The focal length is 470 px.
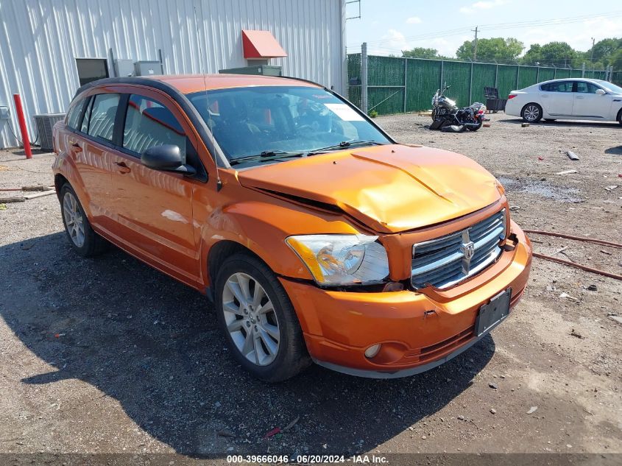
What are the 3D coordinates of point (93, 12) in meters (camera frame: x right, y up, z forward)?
(-6.15, 6.23, 13.36)

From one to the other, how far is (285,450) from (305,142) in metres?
2.07

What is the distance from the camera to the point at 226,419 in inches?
104

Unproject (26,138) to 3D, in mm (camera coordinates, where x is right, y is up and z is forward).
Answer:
(-6828, 2264, 11375)

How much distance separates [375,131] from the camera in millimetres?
4086

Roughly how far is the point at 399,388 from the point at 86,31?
14089mm

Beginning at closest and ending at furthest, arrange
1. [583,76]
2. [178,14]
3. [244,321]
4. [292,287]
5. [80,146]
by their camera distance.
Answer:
[292,287] < [244,321] < [80,146] < [178,14] < [583,76]

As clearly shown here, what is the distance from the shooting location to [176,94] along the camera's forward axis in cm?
341

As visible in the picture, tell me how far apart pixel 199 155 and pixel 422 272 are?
1.63m

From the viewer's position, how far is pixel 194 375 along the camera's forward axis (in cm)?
305

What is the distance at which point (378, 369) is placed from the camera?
2.44 meters

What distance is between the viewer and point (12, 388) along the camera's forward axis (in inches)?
116

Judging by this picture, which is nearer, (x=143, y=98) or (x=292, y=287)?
(x=292, y=287)

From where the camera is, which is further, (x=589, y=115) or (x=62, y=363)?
(x=589, y=115)

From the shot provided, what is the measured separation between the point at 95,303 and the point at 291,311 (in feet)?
7.58

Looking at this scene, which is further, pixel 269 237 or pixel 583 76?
pixel 583 76

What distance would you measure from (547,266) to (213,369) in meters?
3.32

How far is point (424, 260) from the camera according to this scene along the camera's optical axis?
2.50m

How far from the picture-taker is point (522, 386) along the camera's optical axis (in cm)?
290

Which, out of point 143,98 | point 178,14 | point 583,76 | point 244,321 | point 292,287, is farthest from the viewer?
point 583,76

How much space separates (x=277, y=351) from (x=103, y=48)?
13.8m

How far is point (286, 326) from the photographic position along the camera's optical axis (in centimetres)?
257

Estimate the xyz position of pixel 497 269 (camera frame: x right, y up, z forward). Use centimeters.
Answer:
(113, -22, 288)
